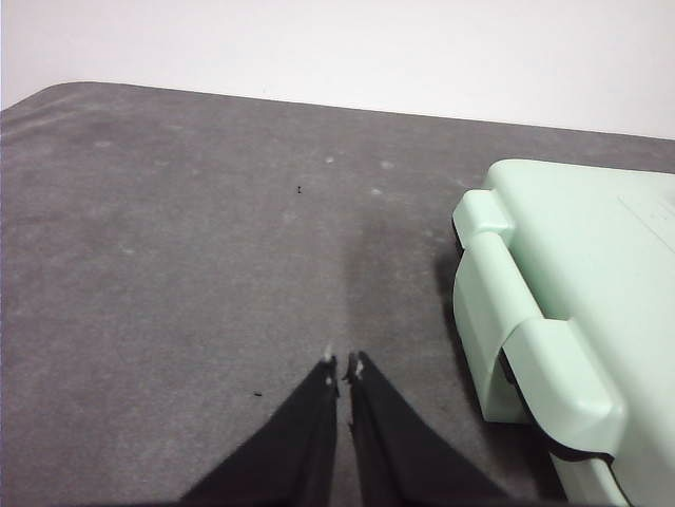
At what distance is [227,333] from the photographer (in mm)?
287

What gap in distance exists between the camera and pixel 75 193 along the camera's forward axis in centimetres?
40.4

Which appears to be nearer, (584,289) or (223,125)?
(584,289)

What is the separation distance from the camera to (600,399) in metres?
0.171

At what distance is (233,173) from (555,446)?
1.231ft

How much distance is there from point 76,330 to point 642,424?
280 mm

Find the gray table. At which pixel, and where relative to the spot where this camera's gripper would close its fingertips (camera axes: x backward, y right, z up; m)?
[190,243], offset (-0.238, -0.118, 0.038)

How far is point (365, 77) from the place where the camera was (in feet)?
2.185

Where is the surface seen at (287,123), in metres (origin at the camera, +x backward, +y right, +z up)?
(-0.608, -0.074, 0.166)

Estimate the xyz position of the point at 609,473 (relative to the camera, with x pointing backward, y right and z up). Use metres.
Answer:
(-0.173, 0.095, -0.079)

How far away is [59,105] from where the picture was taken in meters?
0.575

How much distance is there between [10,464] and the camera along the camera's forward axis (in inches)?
8.18

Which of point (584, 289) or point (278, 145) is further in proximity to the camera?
point (278, 145)

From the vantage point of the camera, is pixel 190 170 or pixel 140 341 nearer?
pixel 140 341

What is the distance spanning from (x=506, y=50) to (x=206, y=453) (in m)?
0.628

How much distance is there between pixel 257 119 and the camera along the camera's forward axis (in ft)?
1.993

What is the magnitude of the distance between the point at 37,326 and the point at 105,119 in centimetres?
35.0

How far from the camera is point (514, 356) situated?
206mm
